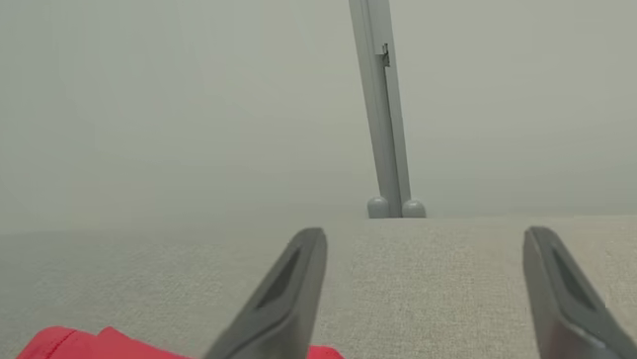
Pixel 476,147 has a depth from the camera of 75.6 cm.
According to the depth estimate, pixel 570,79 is 66.3 cm from the camera.
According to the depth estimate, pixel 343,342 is 34.3 cm from the camera.
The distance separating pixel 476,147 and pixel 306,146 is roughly 29.5 cm.
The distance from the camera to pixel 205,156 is 94.7 cm.
